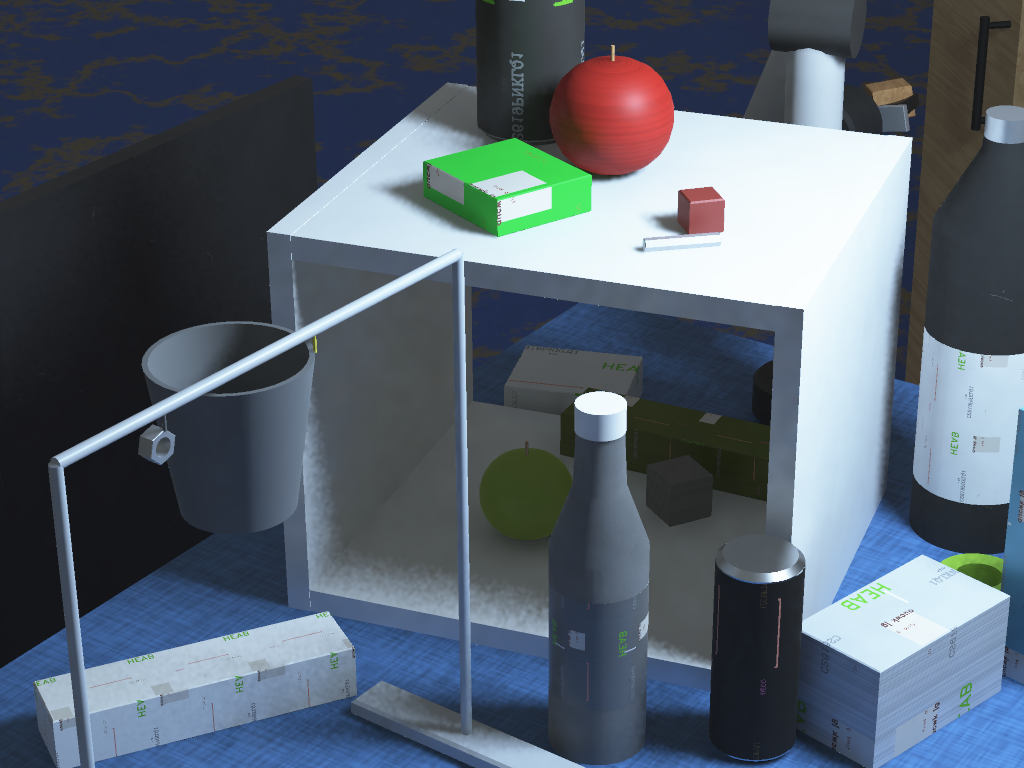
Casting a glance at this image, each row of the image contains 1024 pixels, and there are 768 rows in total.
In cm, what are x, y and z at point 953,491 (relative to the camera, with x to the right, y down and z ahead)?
(30.6, 7.5, 161.9)

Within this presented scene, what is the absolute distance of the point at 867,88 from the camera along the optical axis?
202.5 centimetres

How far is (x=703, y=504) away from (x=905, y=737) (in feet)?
0.918

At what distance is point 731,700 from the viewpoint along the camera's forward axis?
1.396m

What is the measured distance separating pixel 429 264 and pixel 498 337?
7.786 ft

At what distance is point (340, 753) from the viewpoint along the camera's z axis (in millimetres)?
1427

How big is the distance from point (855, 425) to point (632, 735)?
0.283 meters

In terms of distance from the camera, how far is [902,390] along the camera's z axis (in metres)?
1.865

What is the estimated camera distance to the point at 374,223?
1.468 m

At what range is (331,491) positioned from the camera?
1576mm

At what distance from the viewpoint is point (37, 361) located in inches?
75.94

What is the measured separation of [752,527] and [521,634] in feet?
0.692

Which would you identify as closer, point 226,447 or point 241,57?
point 226,447

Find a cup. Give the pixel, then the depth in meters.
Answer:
[234, 433], 1.171 meters

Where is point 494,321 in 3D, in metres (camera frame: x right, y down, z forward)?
(-0.028, -0.099, 3.690)

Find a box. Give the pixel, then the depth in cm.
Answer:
[900,660], 138.5 cm

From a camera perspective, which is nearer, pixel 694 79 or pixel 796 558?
pixel 796 558

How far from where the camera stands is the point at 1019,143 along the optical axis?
5.018 ft

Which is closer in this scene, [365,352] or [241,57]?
[365,352]
